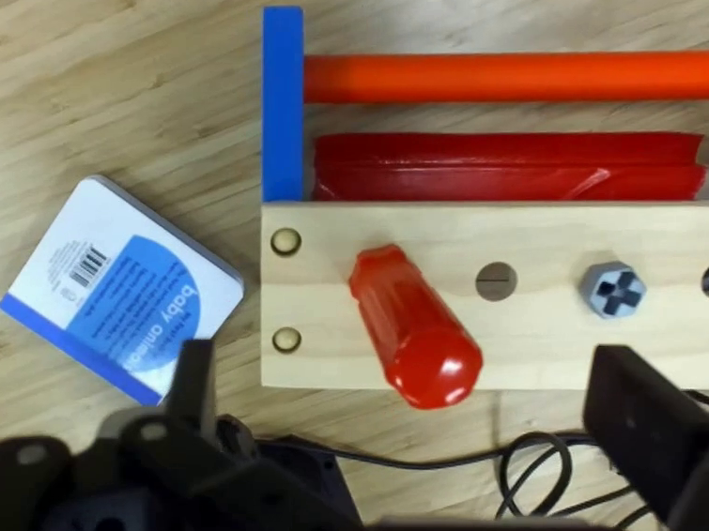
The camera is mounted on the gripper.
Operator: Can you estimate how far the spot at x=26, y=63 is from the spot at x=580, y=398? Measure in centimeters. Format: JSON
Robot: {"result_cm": 34.3}
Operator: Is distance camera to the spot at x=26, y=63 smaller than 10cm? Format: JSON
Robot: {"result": false}
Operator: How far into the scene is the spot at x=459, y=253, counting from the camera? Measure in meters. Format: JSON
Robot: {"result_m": 0.243}
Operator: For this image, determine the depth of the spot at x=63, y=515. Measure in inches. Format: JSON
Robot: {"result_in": 3.9}
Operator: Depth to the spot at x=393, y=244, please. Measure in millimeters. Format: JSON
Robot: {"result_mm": 239}
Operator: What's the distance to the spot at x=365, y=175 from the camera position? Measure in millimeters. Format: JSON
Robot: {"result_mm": 343}
